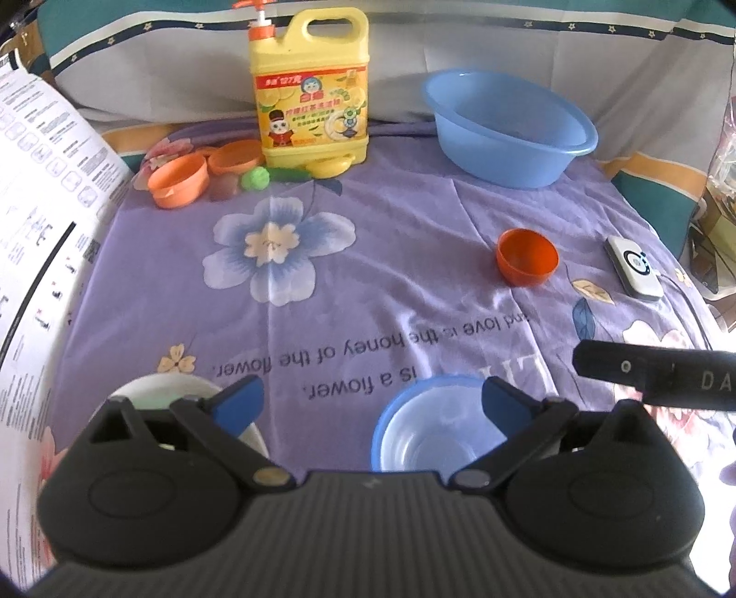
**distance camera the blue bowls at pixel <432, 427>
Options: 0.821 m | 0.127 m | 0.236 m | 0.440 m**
0.236 m

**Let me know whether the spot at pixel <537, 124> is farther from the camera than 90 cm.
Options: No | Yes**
No

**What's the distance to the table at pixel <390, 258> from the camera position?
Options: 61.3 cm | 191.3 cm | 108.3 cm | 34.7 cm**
34.7 cm

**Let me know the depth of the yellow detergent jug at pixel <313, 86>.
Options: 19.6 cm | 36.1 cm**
36.1 cm

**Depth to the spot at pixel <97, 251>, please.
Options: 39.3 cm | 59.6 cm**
39.3 cm

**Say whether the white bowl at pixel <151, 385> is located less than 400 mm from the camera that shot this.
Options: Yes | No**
Yes

